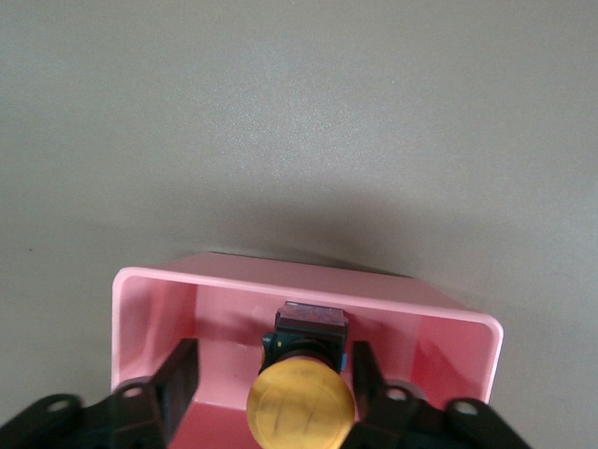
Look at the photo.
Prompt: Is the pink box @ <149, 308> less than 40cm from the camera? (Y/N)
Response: Y

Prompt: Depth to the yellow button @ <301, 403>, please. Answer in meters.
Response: about 0.122m

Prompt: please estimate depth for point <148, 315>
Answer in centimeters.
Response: about 15.5cm

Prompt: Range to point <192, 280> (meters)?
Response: about 0.140m

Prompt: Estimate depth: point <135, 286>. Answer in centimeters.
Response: about 14.2cm

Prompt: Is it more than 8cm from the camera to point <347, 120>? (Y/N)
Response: Y

